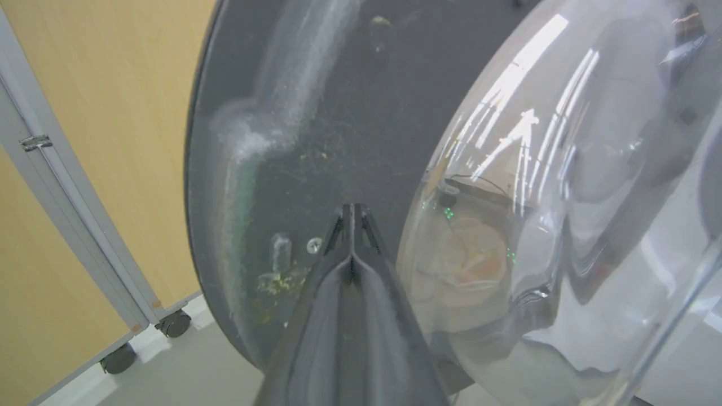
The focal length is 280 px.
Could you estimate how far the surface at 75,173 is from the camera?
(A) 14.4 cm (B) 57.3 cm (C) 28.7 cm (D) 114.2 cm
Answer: B
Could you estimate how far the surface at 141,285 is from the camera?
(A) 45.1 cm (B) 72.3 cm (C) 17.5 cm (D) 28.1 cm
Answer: B
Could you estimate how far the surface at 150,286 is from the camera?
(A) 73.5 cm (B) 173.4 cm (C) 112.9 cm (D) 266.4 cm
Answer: A
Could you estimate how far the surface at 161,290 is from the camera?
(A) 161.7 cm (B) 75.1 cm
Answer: B
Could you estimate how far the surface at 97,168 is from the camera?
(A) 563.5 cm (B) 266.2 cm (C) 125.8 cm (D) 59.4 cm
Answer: D
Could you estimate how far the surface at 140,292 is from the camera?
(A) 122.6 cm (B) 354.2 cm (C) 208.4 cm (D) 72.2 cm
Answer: D
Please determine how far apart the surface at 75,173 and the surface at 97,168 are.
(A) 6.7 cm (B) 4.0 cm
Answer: B
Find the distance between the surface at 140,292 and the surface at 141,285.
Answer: 2.0 cm
